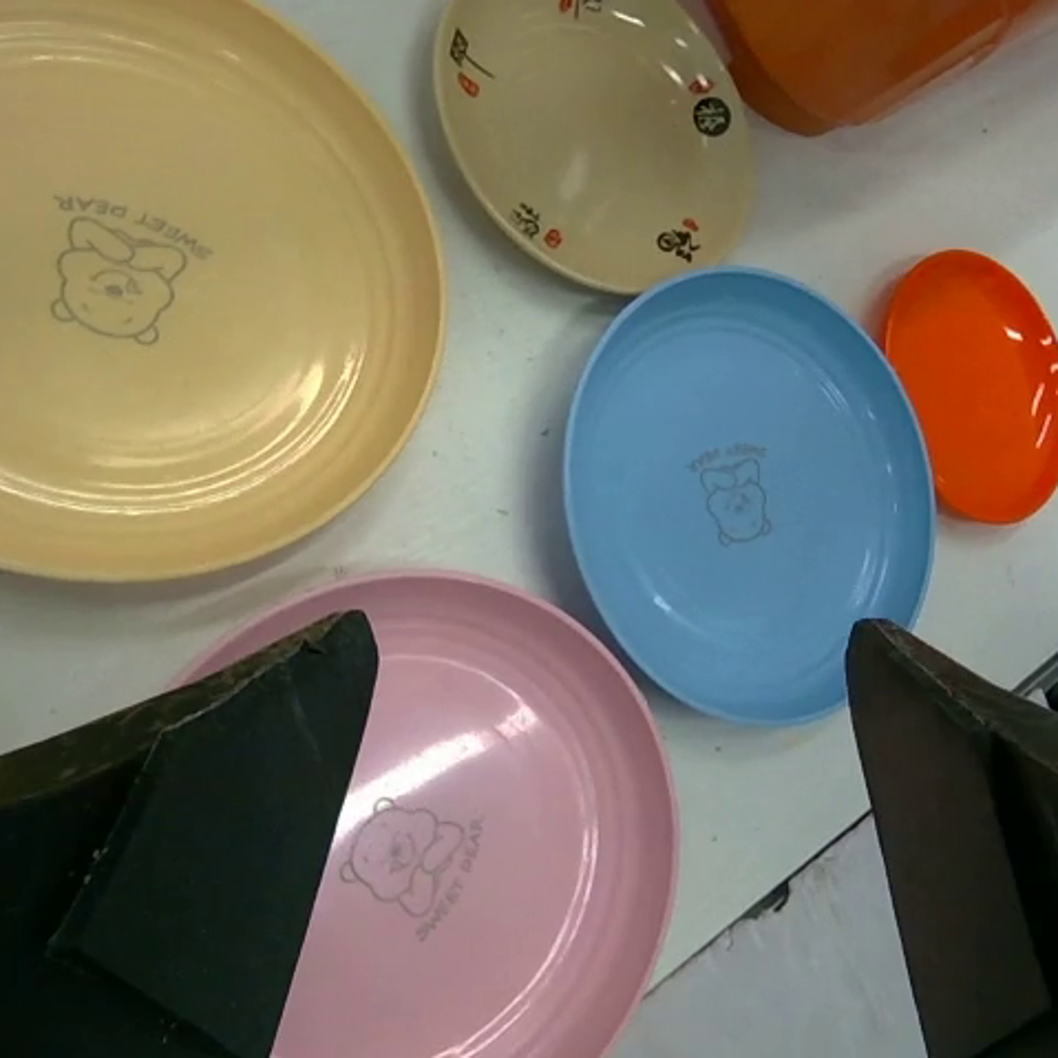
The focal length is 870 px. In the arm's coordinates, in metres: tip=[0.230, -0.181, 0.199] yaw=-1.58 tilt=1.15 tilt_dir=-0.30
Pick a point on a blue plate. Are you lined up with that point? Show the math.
Blue plate: at (749, 480)
Going straight down, the gripper lands at: (353, 665)
Gap right in the picture ≈ 0.171 m
Gap up in the picture ≈ 0.087 m
Picture right, in the arm's axes = (cos(yaw), sin(yaw)) = (cos(-1.58), sin(-1.58)) = (-0.009, -1.000)
Picture up, in the arm's axes = (-sin(yaw), cos(yaw)) = (1.000, -0.009)
Move = gap right × picture right + gap up × picture up = 0.171 × (-0.009, -1.000) + 0.087 × (1.000, -0.009) = (0.085, -0.172) m
New position = tip + move = (0.230, -0.181) + (0.085, -0.172) = (0.315, -0.353) m
Distance to move = √(0.085² + (-0.172)²) = 0.192 m
Lined up (within 0.02 m)? 0.192 ≥ 0.02, so no
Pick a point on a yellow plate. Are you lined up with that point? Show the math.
Yellow plate: at (195, 270)
Going straight down, the gripper lands at: (353, 665)
Gap right in the picture ≈ -0.061 m
Gap up in the picture ≈ 0.129 m
Picture right, in the arm's axes = (cos(yaw), sin(yaw)) = (cos(-1.58), sin(-1.58)) = (-0.009, -1.000)
Picture up, in the arm's axes = (-sin(yaw), cos(yaw)) = (1.000, -0.009)
Move = gap right × picture right + gap up × picture up = -0.061 × (-0.009, -1.000) + 0.129 × (1.000, -0.009) = (0.130, 0.060) m
New position = tip + move = (0.230, -0.181) + (0.130, 0.060) = (0.360, -0.121) m
Distance to move = √(0.130² + 0.060²) = 0.143 m
Lined up (within 0.02 m)? 0.143 ≥ 0.02, so no
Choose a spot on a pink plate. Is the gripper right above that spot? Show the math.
Pink plate: at (489, 922)
Going straight down, the gripper lands at: (353, 665)
Gap right in the picture ≈ 0.054 m
Gap up in the picture ≈ -0.093 m
Picture right, in the arm's axes = (cos(yaw), sin(yaw)) = (cos(-1.58), sin(-1.58)) = (-0.009, -1.000)
Picture up, in the arm's axes = (-sin(yaw), cos(yaw)) = (1.000, -0.009)
Move = gap right × picture right + gap up × picture up = 0.054 × (-0.009, -1.000) + (-0.093) × (1.000, -0.009) = (-0.093, -0.053) m
New position = tip + move = (0.230, -0.181) + (-0.093, -0.053) = (0.137, -0.234) m
Distance to move = √((-0.093)² + (-0.053)²) = 0.107 m
Lined up (within 0.02 m)? 0.107 ≥ 0.02, so no
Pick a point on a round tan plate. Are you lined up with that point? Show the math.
Round tan plate: at (593, 115)
Going straight down, the gripper lands at: (353, 665)
Gap right in the picture ≈ 0.085 m
Gap up in the picture ≈ 0.237 m
Picture right, in the arm's axes = (cos(yaw), sin(yaw)) = (cos(-1.58), sin(-1.58)) = (-0.009, -1.000)
Picture up, in the arm's axes = (-sin(yaw), cos(yaw)) = (1.000, -0.009)
Move = gap right × picture right + gap up × picture up = 0.085 × (-0.009, -1.000) + 0.237 × (1.000, -0.009) = (0.236, -0.087) m
New position = tip + move = (0.230, -0.181) + (0.236, -0.087) = (0.466, -0.268) m
Distance to move = √(0.236² + (-0.087)²) = 0.252 m
Lined up (within 0.02 m)? 0.252 ≥ 0.02, so no
